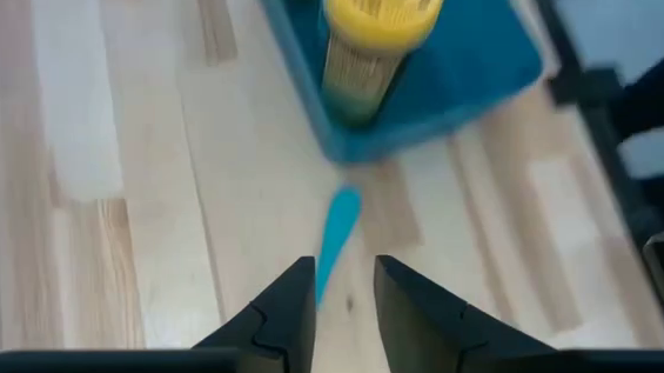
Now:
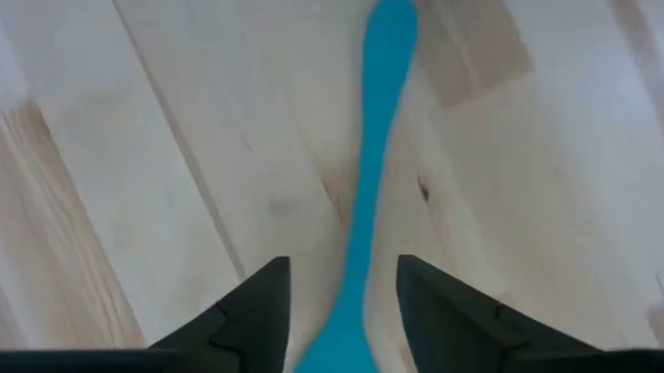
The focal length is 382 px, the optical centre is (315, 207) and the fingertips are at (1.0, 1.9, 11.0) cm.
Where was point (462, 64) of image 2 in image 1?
[382, 233]
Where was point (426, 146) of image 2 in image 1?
[355, 276]
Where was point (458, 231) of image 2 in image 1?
[367, 332]
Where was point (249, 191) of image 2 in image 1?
[245, 281]
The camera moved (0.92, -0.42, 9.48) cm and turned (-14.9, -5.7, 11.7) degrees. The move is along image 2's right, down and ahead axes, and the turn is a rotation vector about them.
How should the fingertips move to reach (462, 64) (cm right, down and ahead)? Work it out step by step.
Match in image 1: (382, 233)
Lens distortion: small
With the camera's turn undone = (382, 233) rotated by (14.9, 5.7, -11.7) degrees = (417, 114)
Shift in y = 114 − 64 = 50 px
Pixels from centre = 114 − 207 = -93 px
Depth = (focal length × move down − pixels from centre × move ahead) ÷ shift = (382 × (-0.42) − (-93) × 9.48) ÷ 50 = (-160.44 − (-881.64)) ÷ 50 = 721.2 ÷ 50 = 14.4 cm
Right of the camera = (x − centre x) × depth ÷ focal length = (462 − 315) × 14.4 ÷ 382 = 5.5 cm
Down from the camera = (y − centre y) × depth ÷ focal length = (64 − 207) × 14.4 ÷ 382 = -5.4 cm
From the fingertips = (right, down, depth) − fingertips = (5.5, -5.4, 14.4) − (1.0, 1.9, 11.0) = (4.5, -7.3, 3.4) cm
Would closing now pinch that exact spot? no
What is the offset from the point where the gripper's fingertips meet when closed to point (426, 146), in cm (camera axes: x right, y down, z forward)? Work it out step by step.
Match in image 1: (355, 276)
Lens distortion: small
With the camera's turn undone = (355, 276) rotated by (14.9, 5.7, -11.7) degrees = (396, 163)
Shift in x = 396 − 426 = -30 px
Pixels from centre = 396 − 315 = 81 px
Depth = (focal length × move right − pixels from centre × move ahead) ÷ shift = (382 × 0.92 − 81 × 9.48) ÷ (-30) = (351.44 − 767.88) ÷ (-30) = -416.44 ÷ (-30) = 13.9 cm
Right of the camera = (x − centre x) × depth ÷ focal length = (426 − 315) × 13.9 ÷ 382 = 4.0 cm
Down from the camera = (y − centre y) × depth ÷ focal length = (146 − 207) × 13.9 ÷ 382 = -2.2 cm
From the fingertips = (right, down, depth) − fingertips = (4.0, -2.2, 13.9) − (1.0, 1.9, 11.0) = (3.0, -4.1, 2.9) cm
Would closing now pinch that exact spot? no
